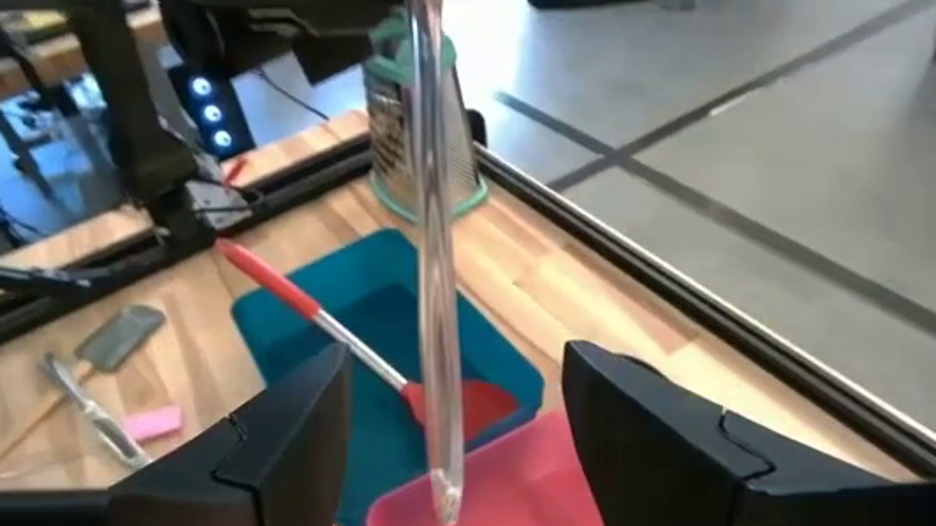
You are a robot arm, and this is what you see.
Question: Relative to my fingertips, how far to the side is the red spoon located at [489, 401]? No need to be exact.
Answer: 5 centimetres right

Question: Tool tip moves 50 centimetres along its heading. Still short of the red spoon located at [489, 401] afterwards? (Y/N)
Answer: N

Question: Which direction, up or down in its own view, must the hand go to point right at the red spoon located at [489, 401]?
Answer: Down

